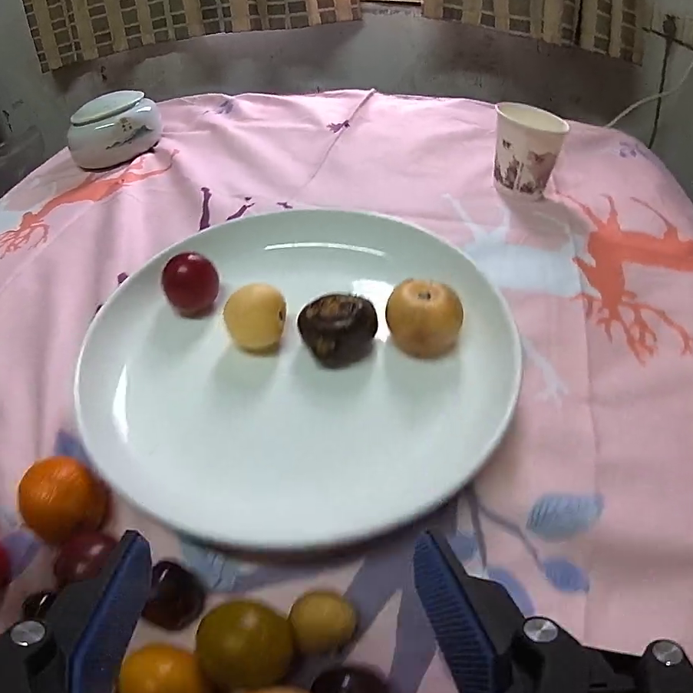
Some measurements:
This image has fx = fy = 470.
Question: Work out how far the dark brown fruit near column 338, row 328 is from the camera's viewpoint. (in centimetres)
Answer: The dark brown fruit near column 338, row 328 appears at a camera distance of 25.8cm.

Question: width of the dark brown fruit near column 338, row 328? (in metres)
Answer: Side to side, the width of the dark brown fruit near column 338, row 328 is about 0.044m.

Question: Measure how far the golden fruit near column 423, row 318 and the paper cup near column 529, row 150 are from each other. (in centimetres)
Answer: The vector from the golden fruit near column 423, row 318 to the paper cup near column 529, row 150 has a length of 24.1cm.

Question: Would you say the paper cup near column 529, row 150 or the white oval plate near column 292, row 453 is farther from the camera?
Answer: Given the paper cup near column 529, row 150 and the white oval plate near column 292, row 453, the farther one from the lens is the paper cup.

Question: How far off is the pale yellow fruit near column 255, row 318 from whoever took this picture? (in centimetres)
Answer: From where the picture was taken, the pale yellow fruit near column 255, row 318 is about 26.7cm away.

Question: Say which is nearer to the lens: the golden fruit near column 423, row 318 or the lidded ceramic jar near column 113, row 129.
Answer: Between the golden fruit near column 423, row 318 and the lidded ceramic jar near column 113, row 129, the one closer to the camera is the golden fruit.

